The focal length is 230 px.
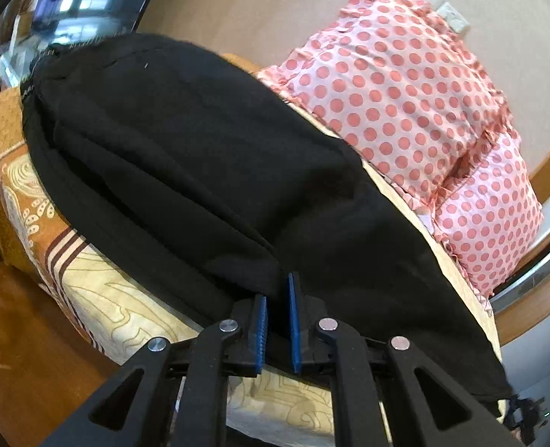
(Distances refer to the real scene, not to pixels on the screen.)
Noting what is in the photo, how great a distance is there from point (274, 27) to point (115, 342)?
70.2 cm

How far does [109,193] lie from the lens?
10.8 centimetres

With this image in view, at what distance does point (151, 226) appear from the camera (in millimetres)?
107

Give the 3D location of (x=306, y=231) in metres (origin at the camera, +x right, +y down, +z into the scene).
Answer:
(0.021, 0.005, 0.156)

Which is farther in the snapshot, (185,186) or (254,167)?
(254,167)

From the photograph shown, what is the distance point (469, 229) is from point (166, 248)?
642 millimetres

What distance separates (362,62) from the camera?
0.375 m

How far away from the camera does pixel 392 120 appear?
407 mm

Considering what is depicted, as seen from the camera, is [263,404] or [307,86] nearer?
[263,404]

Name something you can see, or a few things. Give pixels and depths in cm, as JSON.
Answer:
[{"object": "black pants", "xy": [206, 164], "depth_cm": 14.5}]

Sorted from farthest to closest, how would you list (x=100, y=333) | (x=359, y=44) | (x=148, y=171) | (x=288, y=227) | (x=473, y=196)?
(x=473, y=196) > (x=359, y=44) > (x=288, y=227) > (x=148, y=171) > (x=100, y=333)

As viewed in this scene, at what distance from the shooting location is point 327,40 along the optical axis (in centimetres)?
41.6

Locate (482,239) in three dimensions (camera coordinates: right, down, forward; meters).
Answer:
(0.537, 0.041, 0.427)

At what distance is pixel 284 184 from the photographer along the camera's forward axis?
157 millimetres

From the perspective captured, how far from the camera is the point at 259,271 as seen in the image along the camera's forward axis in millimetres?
113

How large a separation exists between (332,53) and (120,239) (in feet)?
1.663

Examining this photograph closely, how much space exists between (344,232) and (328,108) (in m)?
0.366

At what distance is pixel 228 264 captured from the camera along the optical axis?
11.2 centimetres
